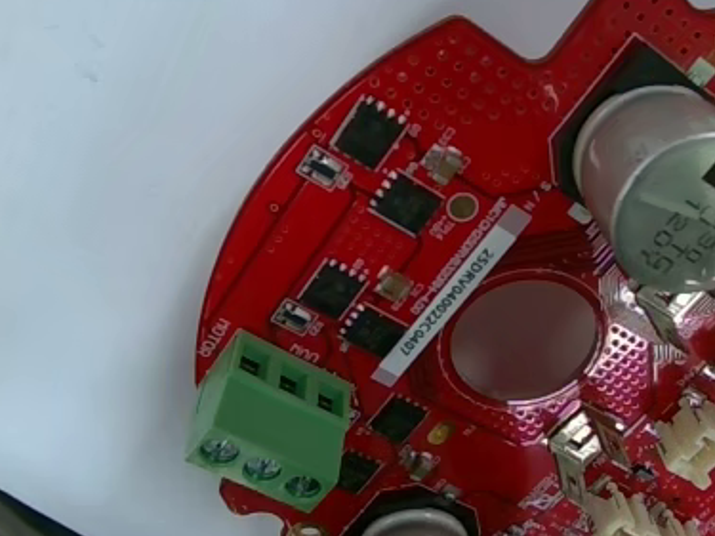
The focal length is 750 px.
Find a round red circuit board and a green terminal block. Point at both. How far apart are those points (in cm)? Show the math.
Round red circuit board: at (483, 138), depth: about 9.6 cm
Green terminal block: at (264, 418), depth: about 9.1 cm
Offset across the image: about 4.4 cm
Depth offset = 9.6 - 9.1 = 0.5 cm
Straight-line distance = sqrt(offset across the image^2 + depth offset^2) = sqrt(4.4^2 + 0.5^2) = 4.4 cm
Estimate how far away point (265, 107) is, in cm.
9.3
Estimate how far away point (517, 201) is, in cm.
10.0
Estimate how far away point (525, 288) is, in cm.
10.4
